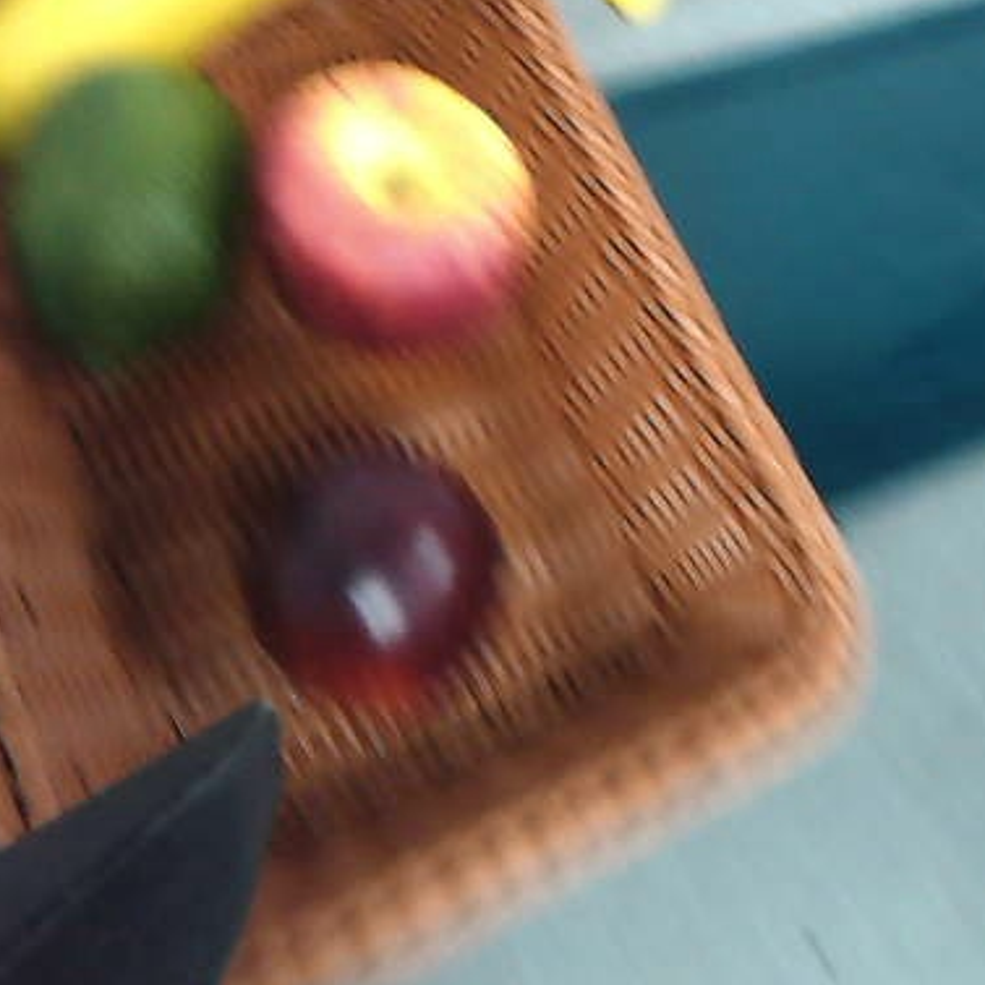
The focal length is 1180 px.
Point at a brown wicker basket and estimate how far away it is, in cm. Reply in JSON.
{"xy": [599, 419], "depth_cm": 34.4}
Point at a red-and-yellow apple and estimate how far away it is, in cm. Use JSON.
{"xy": [393, 197], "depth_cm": 29.4}
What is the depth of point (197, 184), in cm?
29.9
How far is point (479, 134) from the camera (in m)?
0.30
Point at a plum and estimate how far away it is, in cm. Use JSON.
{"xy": [374, 581], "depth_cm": 26.5}
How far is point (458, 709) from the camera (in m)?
0.32
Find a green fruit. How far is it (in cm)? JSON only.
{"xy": [129, 210], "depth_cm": 29.1}
